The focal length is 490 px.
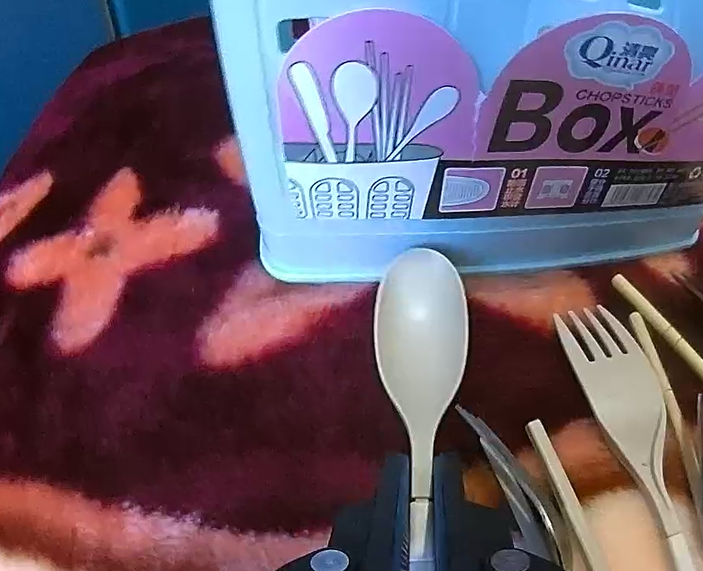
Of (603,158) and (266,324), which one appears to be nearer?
(603,158)

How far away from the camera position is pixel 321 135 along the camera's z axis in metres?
0.13

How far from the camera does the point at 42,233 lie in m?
0.20

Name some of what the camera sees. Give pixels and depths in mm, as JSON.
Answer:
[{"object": "red flowered cloth", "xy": [119, 368], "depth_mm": 149}, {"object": "beige fork", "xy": [617, 384], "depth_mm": 124}, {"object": "steel spoon", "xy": [510, 476], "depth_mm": 118}, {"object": "beige plastic spoon", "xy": [421, 329], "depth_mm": 141}]

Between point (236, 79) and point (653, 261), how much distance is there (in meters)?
0.17

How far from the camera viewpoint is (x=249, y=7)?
0.10m

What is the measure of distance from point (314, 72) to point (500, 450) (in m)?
0.11

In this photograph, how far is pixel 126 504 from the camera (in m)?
0.12

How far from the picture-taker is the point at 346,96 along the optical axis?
11.6 cm

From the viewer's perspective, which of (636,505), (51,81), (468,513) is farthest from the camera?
(51,81)

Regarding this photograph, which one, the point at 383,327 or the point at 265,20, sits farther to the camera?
the point at 383,327

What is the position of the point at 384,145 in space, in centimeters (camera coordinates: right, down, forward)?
(0.8, -3.8, 12.9)

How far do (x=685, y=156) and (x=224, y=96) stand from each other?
0.23m

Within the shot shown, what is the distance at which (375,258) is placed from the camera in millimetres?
166

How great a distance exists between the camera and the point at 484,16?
0.320 feet

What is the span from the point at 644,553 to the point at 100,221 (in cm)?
23.9

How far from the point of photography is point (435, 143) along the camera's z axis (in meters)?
0.13

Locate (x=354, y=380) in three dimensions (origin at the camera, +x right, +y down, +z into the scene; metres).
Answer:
(0.001, 0.028, 0.141)
